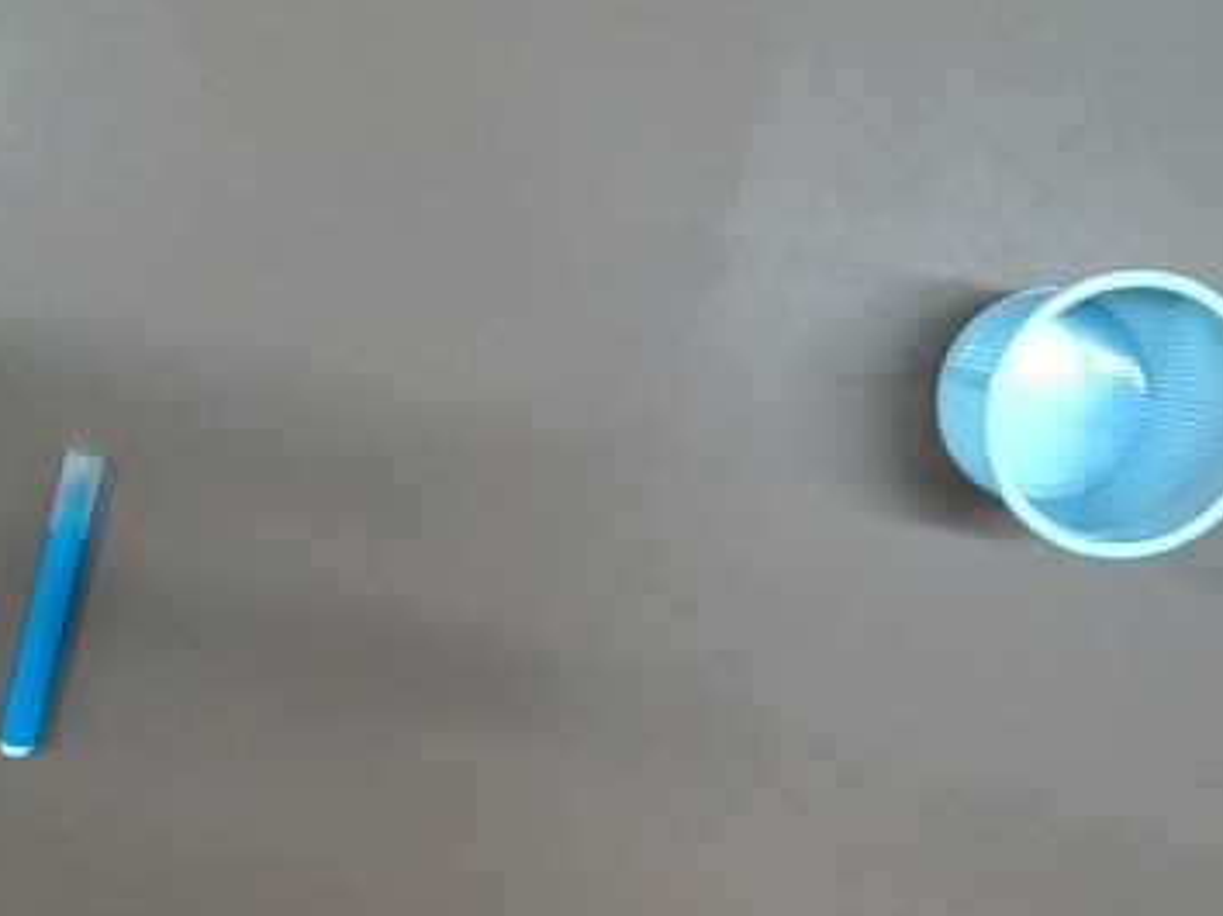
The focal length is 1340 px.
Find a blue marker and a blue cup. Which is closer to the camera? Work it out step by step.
Blue marker: at (22, 720), depth ≈ 55.5 cm
Blue cup: at (1114, 399), depth ≈ 50.0 cm
Comparison: 50.0 < 55.5
Closer: blue cup
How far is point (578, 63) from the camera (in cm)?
49.3
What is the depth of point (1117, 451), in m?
0.504
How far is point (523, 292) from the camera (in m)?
0.512
